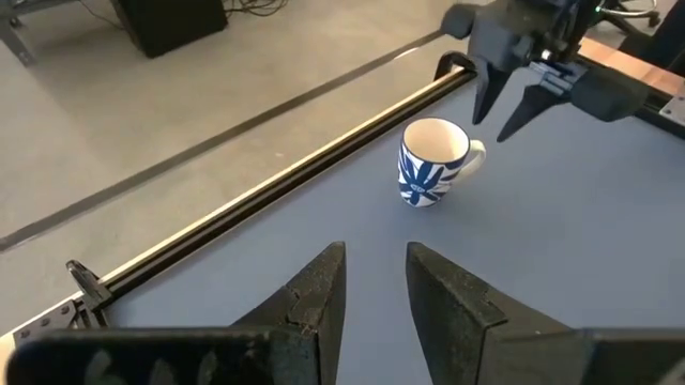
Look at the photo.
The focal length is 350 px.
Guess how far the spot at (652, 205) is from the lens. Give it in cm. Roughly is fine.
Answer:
50 cm
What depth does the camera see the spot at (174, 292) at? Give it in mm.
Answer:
434 mm
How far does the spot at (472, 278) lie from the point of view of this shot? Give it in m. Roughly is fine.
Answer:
0.08 m
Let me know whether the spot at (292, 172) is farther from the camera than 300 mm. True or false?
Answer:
true
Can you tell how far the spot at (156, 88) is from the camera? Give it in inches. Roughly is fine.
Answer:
82 in
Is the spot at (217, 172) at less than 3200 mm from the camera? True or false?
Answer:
true
